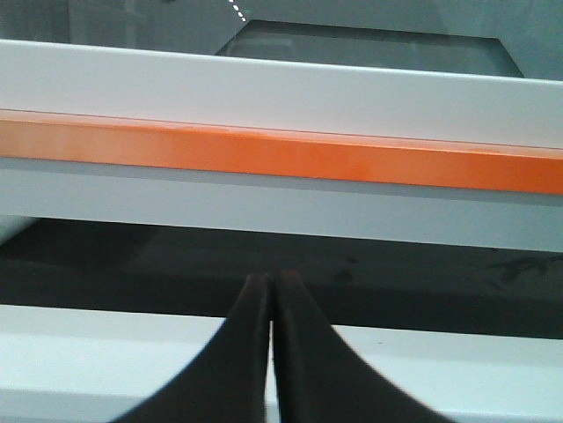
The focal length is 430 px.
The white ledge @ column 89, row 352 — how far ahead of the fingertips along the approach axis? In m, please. 0.096
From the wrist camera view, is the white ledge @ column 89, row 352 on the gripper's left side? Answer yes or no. yes
